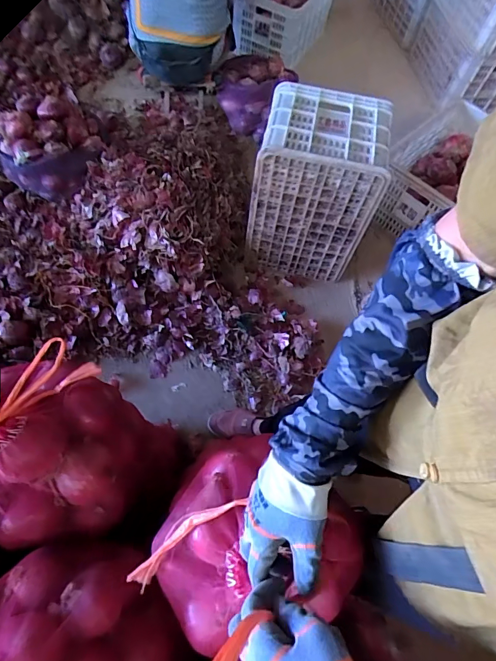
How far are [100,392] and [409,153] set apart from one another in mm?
1522

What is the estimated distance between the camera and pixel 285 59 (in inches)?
82.63

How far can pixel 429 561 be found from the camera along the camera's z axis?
0.336 m

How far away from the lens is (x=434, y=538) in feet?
1.086

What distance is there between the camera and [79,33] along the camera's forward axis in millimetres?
2095

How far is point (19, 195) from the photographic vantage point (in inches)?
60.95

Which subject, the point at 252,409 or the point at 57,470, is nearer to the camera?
the point at 57,470

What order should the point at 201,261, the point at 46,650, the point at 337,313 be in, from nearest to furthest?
the point at 46,650, the point at 201,261, the point at 337,313

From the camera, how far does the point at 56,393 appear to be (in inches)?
22.44

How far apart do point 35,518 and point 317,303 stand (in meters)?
1.132

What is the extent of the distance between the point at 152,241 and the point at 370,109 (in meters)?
0.769

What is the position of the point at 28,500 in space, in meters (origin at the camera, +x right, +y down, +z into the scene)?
(-0.300, 0.232, 0.531)

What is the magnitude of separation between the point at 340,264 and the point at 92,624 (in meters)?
1.181

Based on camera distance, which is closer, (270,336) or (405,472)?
(405,472)

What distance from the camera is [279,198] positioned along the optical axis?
1.174m

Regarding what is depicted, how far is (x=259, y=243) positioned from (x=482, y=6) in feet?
4.520

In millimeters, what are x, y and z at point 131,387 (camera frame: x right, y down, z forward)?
(-364, 179, 1218)

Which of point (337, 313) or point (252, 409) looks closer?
point (252, 409)

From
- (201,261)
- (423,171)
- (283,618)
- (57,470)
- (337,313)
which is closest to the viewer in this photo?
(283,618)

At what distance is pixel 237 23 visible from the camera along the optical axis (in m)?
1.998

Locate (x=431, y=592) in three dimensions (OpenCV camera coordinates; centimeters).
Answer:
(15.3, 21.9, 33.7)

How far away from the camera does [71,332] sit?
1.247 meters

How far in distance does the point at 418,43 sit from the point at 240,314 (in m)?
1.864
